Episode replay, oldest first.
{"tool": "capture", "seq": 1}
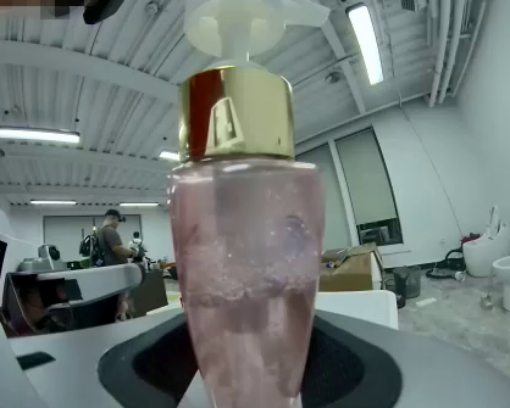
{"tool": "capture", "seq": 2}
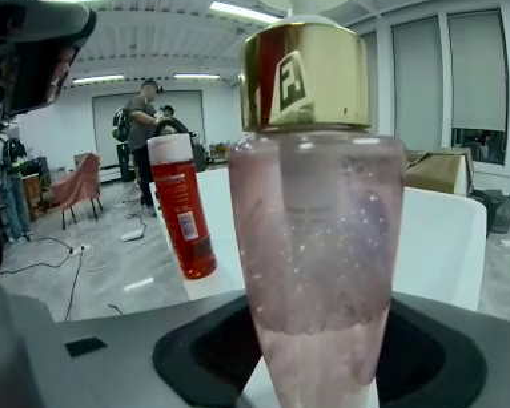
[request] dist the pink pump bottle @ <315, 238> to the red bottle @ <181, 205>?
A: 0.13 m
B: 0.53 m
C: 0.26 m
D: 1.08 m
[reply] C
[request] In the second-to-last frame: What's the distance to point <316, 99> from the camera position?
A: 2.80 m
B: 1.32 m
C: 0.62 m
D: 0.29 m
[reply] A
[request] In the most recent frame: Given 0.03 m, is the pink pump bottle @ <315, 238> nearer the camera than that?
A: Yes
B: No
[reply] B
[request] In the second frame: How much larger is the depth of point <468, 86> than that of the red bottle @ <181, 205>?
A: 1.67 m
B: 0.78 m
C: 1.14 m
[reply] C
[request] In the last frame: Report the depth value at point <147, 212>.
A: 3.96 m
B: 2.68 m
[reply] B
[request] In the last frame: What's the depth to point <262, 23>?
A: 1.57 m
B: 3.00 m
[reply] B
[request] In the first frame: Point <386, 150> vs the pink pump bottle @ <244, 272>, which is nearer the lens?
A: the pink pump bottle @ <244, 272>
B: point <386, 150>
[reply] A
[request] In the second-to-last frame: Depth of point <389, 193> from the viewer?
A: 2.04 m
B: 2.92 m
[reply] B
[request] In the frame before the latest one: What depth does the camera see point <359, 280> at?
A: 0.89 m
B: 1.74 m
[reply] B
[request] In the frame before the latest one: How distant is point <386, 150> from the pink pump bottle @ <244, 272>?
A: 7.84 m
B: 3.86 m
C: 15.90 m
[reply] B
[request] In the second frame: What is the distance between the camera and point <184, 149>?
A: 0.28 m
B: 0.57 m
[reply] A
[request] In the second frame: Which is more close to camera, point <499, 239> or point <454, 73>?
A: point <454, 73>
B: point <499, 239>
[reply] B
